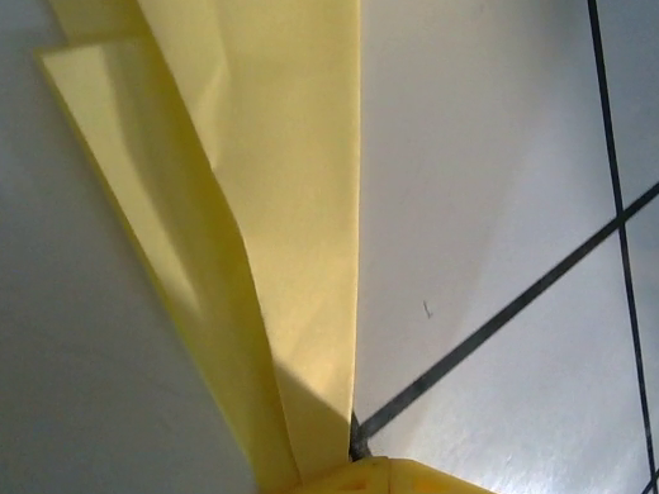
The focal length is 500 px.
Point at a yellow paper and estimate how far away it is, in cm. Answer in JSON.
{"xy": [122, 103], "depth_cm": 6.0}
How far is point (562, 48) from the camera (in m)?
0.113
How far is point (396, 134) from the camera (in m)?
0.087
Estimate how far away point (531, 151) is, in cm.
11.1
